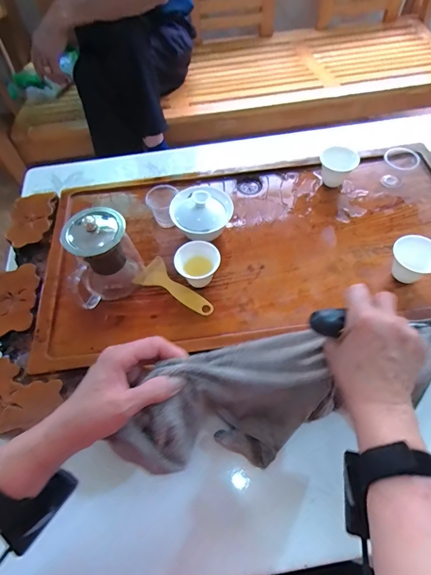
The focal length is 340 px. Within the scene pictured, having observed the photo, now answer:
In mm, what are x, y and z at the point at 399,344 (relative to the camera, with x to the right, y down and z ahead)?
(172, 53, 318)

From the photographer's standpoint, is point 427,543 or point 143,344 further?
point 143,344

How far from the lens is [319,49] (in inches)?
51.16

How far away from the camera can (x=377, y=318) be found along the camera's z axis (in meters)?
0.326

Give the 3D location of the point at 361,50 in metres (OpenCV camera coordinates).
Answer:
(0.547, -0.883, 1.274)

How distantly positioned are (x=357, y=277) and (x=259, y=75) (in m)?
0.976

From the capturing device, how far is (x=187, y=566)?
0.366 m

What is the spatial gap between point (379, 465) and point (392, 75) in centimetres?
129.1

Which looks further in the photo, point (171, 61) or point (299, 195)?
point (171, 61)

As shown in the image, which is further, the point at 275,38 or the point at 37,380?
the point at 275,38

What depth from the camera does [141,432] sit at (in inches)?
12.61

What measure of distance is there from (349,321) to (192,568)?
310 mm

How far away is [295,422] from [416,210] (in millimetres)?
385

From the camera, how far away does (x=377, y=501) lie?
26.4 cm

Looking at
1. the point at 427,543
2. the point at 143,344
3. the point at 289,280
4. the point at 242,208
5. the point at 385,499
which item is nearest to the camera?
the point at 427,543

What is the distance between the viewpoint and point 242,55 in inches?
49.38

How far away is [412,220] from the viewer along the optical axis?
0.527m

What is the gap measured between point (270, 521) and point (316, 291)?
0.919 ft

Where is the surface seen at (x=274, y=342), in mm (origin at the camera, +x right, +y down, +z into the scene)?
(68, 63, 394)

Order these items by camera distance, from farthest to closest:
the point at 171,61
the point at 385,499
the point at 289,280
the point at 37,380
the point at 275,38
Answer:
the point at 275,38, the point at 171,61, the point at 289,280, the point at 37,380, the point at 385,499

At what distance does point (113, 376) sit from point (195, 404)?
0.282 feet

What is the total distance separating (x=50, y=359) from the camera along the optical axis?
1.395 feet

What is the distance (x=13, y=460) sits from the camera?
28.2cm
